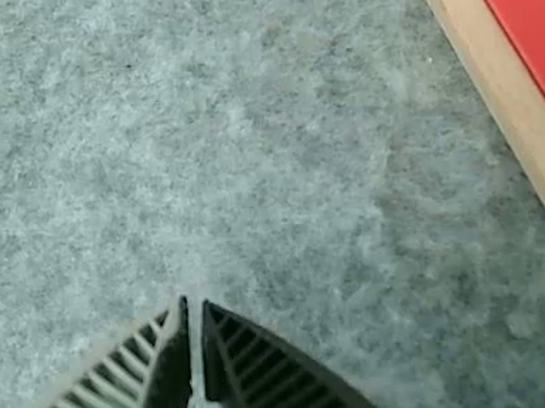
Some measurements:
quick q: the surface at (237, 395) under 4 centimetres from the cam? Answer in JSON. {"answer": false}
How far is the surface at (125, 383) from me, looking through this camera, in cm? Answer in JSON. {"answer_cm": 9.9}
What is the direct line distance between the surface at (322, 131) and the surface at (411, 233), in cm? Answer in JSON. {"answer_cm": 3.3}
